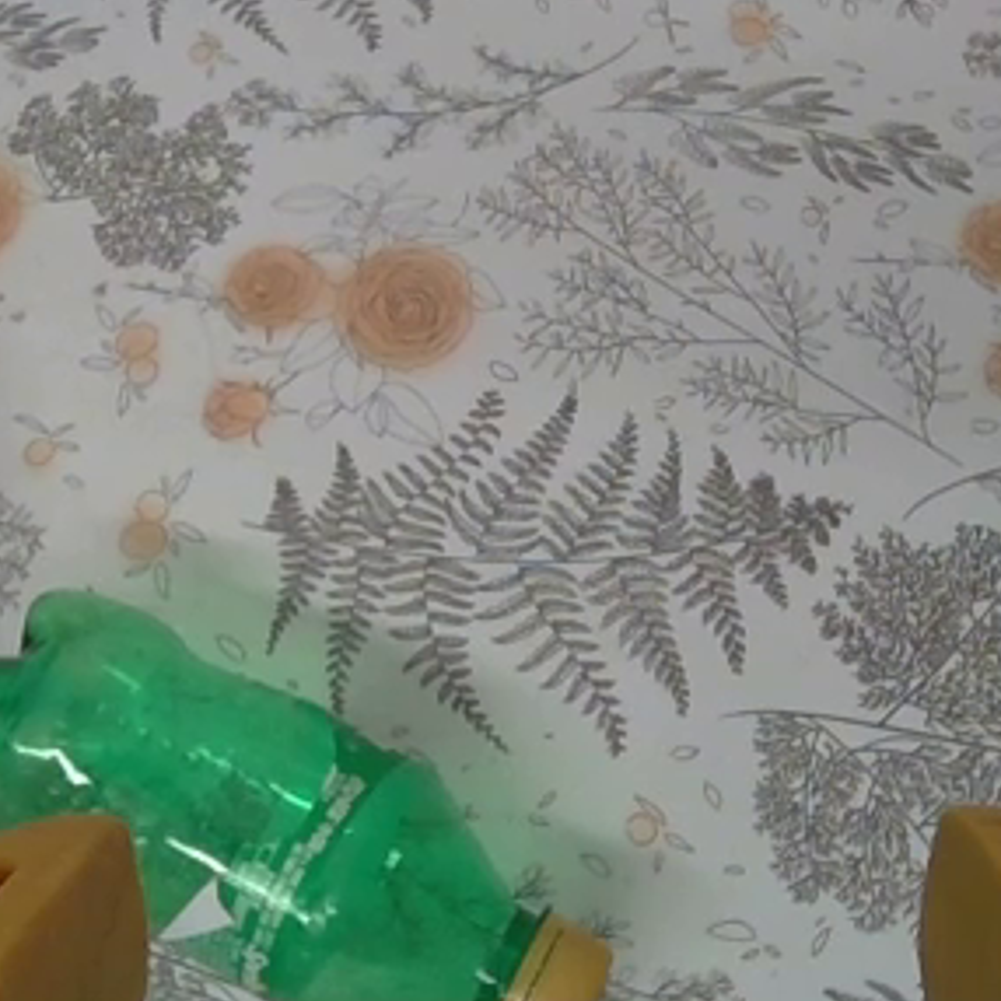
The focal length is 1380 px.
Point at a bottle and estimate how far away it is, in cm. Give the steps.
Location: (330, 845)
Edges: (211, 964), (342, 721)
Size in pixels = sqrt((342 - 211)^2 + (964 - 721)^2) = 276 px
Physical size ≈ 5.8 cm
Depth = focal length * physical size / size in pixels = 1380 * 5.8 / 276 = 29.0 cm
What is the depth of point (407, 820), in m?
0.302
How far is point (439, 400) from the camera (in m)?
0.392
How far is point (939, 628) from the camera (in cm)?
35.6
